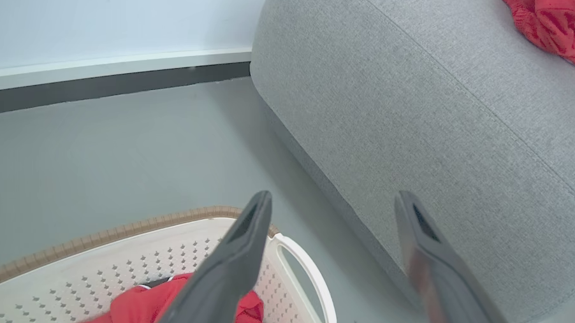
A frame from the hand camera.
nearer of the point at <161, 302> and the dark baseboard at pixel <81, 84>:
point at <161, 302>
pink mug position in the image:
Pink mug not found.
